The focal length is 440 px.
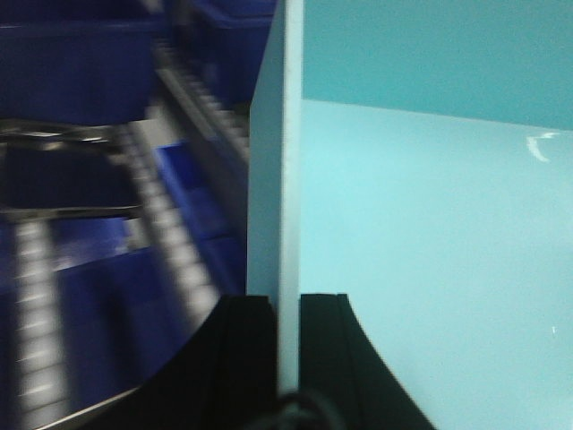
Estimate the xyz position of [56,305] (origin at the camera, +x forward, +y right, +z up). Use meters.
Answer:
(0.480, -0.235, -0.118)

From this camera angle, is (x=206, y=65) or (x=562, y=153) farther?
(x=206, y=65)

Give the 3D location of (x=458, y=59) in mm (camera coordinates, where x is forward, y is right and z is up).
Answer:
(238, 98, 72)

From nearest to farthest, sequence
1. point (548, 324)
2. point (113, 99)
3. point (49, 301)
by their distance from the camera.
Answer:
point (548, 324)
point (49, 301)
point (113, 99)

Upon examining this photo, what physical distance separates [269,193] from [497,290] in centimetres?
14.3

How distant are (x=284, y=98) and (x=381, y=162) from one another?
0.413ft

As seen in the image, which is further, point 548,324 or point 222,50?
point 222,50

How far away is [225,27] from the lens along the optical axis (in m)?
0.68

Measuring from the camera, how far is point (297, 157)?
118mm

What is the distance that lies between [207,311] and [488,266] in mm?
369

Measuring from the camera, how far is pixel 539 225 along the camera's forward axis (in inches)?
9.38

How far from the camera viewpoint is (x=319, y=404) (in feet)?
0.25

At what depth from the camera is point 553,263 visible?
9.17 inches

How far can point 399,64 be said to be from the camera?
0.23 meters

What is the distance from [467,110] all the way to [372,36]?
0.258 feet

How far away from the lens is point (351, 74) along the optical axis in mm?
235

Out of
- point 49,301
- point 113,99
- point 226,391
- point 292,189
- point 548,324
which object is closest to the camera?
point 226,391

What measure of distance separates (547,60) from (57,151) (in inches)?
23.46

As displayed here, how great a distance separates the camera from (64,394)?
38.5 centimetres

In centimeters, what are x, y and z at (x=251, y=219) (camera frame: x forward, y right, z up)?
(21.8, -1.2, -1.2)

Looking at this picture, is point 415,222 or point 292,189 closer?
point 292,189

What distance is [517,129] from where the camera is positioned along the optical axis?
0.862 feet

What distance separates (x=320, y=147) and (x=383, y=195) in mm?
42
